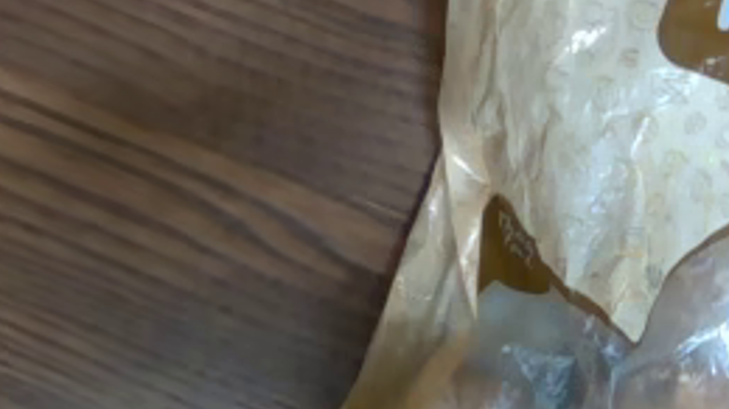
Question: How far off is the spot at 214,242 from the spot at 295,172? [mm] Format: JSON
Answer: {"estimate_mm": 26}

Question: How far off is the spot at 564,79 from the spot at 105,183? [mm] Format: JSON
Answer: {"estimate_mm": 109}

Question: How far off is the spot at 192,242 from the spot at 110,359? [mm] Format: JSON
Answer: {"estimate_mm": 37}

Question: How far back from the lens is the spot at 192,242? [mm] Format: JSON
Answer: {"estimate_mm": 214}

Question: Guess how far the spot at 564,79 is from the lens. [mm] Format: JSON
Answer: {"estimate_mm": 164}

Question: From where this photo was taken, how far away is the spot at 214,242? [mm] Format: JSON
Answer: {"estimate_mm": 213}

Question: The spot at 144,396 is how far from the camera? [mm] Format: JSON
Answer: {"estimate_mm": 221}

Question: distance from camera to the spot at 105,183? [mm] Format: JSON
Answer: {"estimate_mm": 213}

